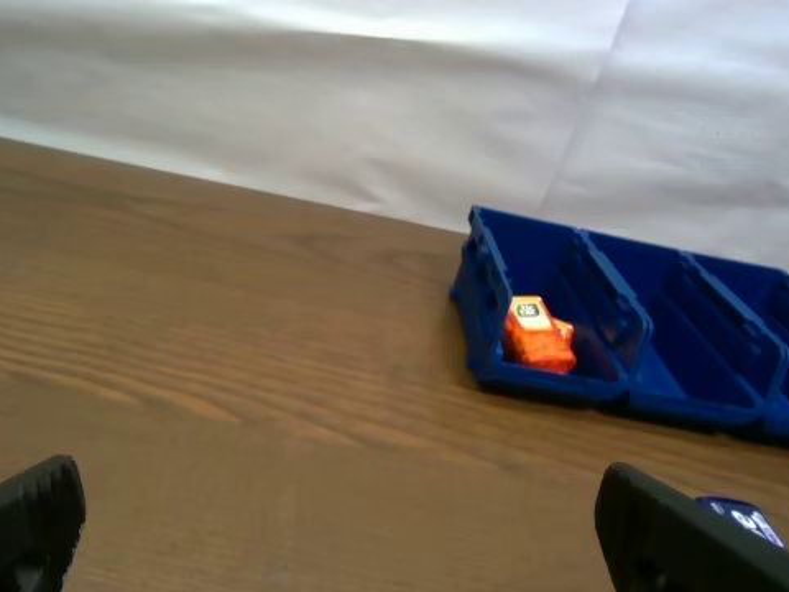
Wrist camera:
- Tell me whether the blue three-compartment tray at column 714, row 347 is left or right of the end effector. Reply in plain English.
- My answer: right.
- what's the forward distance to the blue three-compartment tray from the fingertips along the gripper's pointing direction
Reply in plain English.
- 0.301 m from the fingertips.
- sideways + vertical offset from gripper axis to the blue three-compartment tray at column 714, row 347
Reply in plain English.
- The gripper should go 0.284 m right and 0.147 m down.
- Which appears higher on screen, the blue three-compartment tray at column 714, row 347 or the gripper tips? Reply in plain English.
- In the photo, the blue three-compartment tray at column 714, row 347 appears higher than the gripper tips.
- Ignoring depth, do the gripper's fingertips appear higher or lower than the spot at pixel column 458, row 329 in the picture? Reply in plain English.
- The gripper's fingertips are lower in the picture.
